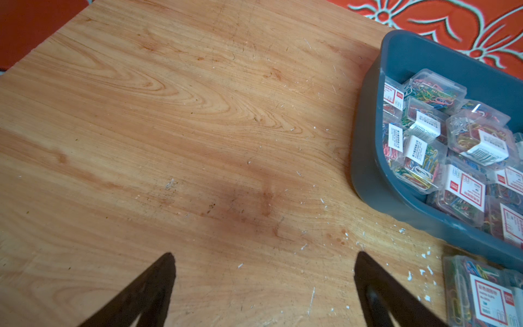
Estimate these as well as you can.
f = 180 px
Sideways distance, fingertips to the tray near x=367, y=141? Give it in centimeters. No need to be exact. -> Probably 10 centimeters to the right.
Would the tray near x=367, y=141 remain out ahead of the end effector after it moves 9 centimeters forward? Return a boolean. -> true
